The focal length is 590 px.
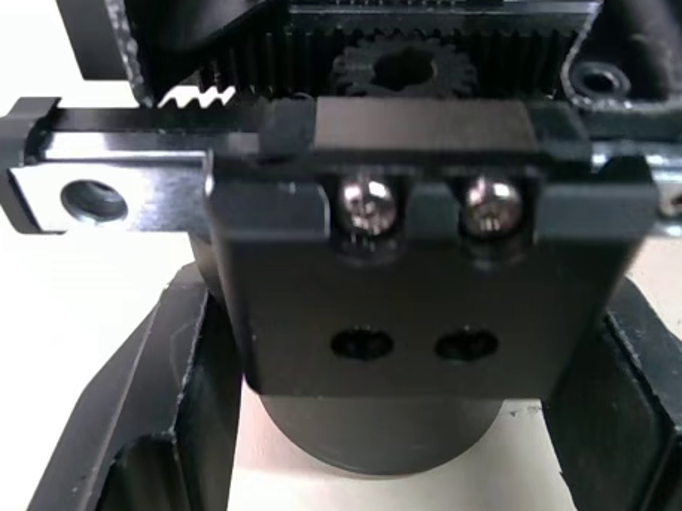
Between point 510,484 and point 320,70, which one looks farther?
point 510,484

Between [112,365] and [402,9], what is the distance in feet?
0.174

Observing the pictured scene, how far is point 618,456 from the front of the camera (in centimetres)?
6.6

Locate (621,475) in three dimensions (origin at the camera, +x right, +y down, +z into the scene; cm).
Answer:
(3.1, 2.4, 6.6)

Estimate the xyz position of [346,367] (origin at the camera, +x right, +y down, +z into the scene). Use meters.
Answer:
(0.000, 0.012, 0.064)

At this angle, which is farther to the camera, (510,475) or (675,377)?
(510,475)

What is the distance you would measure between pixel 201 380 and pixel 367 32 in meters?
0.044

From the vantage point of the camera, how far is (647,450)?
6.2 centimetres

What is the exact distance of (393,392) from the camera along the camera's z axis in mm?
67

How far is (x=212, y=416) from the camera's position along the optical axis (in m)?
0.070

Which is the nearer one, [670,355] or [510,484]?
[670,355]

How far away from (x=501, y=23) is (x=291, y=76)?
26 millimetres

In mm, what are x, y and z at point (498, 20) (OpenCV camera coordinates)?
(18, -27, 67)

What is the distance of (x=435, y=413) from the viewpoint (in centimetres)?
8.1

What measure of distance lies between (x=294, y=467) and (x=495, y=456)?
0.034 m

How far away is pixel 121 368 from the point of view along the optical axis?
0.066 metres

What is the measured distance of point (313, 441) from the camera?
0.093 metres

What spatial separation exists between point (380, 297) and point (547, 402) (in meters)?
0.037

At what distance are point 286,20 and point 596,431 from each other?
0.199ft

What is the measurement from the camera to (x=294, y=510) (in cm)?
9.6

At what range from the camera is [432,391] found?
67 millimetres
